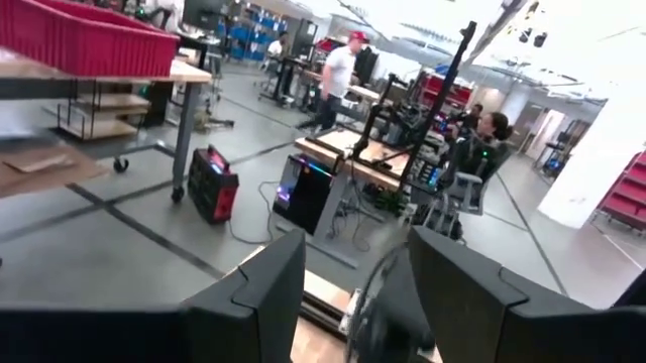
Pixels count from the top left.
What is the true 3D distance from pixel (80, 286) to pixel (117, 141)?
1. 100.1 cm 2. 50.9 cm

1

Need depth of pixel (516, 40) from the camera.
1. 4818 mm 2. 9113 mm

1

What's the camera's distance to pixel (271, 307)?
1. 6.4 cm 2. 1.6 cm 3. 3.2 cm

1

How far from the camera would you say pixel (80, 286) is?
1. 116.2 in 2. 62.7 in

2

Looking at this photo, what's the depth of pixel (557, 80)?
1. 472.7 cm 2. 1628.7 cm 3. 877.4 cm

1

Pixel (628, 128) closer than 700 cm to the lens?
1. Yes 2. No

1

